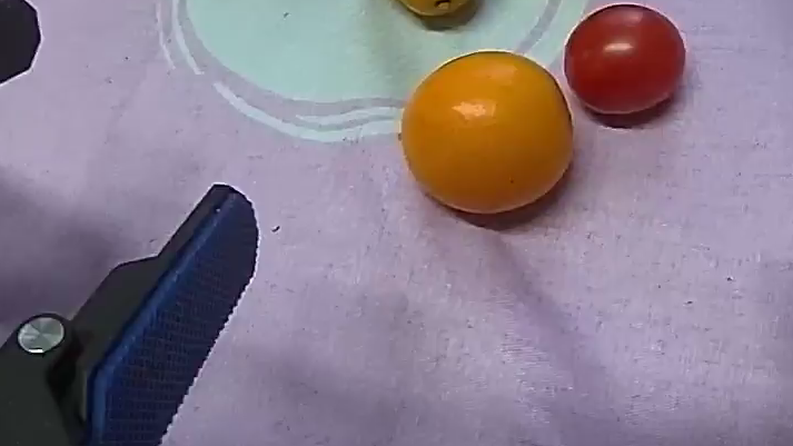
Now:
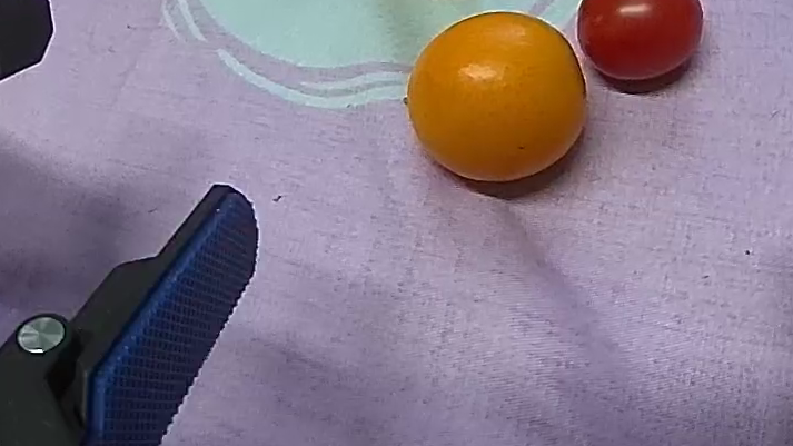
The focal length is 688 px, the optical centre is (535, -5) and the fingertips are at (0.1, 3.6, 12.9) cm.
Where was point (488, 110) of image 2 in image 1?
[479, 144]
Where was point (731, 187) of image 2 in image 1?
[713, 216]
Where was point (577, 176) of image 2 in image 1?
[565, 207]
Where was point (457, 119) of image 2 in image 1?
[448, 152]
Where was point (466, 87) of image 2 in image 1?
[458, 122]
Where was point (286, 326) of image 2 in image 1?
[282, 352]
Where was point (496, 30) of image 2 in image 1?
[486, 68]
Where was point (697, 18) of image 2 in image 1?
[680, 54]
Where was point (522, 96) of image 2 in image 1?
[511, 130]
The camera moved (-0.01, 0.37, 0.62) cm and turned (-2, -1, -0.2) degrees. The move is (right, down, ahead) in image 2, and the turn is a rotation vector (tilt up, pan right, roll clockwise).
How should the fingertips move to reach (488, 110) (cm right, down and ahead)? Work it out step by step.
In image 1: (479, 144)
Lens distortion: too large to triangulate
Estimated depth: about 14.0 cm
Right of the camera = (x - centre x) * depth / focal length = (488 - 535) * 14.0 / 688 = -1.0 cm
Down from the camera = (y - centre y) * depth / focal length = (110 - (-5)) * 14.0 / 688 = 2.3 cm
Offset = (right, down, depth) - fingertips = (-1.0, 2.3, 14.0) - (0.1, 3.6, 12.9) = (-1.1, -1.3, 1.1) cm
Between the fingers? maybe
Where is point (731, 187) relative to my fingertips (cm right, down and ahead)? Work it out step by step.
In image 1: (713, 216)
Lens distortion: too large to triangulate
Estimated depth: about 15.1 cm
Right of the camera: about 4.6 cm
Down from the camera: about 4.5 cm
Offset = (right, down, depth) - fingertips = (4.6, 4.5, 15.1) - (0.1, 3.6, 12.9) = (4.5, 0.9, 2.2) cm
Between the fingers? no
